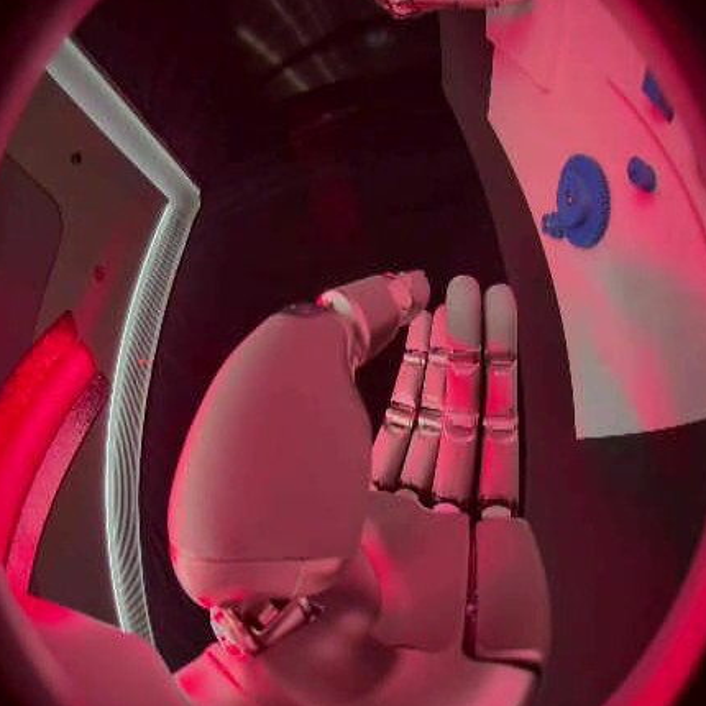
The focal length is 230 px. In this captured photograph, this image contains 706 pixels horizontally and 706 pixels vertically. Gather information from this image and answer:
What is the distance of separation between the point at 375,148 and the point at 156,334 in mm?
1464

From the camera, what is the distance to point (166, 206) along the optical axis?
1.073 m

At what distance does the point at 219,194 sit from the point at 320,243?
0.969 m

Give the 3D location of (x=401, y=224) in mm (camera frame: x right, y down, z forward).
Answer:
(164, -351, 703)

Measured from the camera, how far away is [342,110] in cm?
92.9

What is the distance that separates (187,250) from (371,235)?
1.210m

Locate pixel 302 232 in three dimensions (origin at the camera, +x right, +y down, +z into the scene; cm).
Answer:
(-19.9, -38.7, 83.1)

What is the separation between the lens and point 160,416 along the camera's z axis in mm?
936

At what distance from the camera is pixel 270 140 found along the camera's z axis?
1.105 metres

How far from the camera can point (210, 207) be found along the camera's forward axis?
115.8cm

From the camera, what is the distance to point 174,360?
0.963 m

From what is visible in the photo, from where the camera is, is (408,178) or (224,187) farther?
(224,187)

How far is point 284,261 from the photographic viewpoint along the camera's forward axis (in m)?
0.825

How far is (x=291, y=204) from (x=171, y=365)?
917mm

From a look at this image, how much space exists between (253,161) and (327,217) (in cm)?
78.4

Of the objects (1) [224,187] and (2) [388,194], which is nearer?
(2) [388,194]

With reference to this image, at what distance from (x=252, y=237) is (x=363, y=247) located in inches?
22.21

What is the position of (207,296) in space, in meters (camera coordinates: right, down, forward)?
(-0.718, -0.228, 0.955)

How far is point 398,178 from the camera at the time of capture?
75.0cm

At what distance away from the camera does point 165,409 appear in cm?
92.8
